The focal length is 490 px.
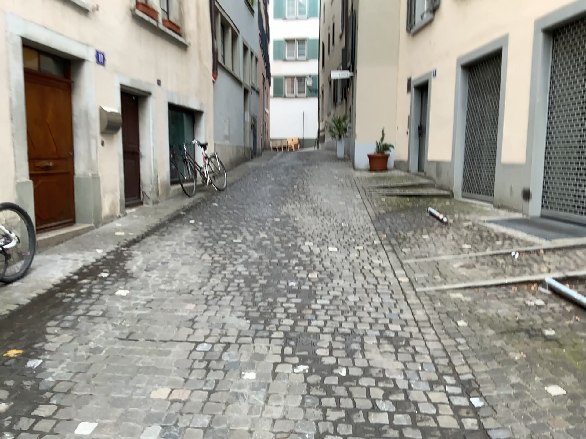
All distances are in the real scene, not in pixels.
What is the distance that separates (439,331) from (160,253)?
293cm

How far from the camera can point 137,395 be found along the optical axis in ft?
8.17

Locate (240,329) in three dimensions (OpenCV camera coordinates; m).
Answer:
(-0.32, 0.74, 3.26)

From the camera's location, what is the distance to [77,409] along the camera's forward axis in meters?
2.37

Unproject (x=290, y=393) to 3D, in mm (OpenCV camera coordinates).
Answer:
(13, 905, 2529)

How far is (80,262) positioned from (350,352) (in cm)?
291

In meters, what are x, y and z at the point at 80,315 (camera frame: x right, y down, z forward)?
(-1.47, 0.68, 3.42)

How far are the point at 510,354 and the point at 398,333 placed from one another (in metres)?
0.68

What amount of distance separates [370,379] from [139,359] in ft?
4.40

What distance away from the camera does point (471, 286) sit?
13.3 ft

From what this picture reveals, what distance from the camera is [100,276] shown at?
4.24 m

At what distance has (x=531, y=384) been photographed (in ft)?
8.46

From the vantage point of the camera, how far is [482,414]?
7.77ft

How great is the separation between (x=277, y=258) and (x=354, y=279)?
92 centimetres

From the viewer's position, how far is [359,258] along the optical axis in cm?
491

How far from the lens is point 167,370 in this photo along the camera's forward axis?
8.98ft

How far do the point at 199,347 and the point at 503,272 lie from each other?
2811mm

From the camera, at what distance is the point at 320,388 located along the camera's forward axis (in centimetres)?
258
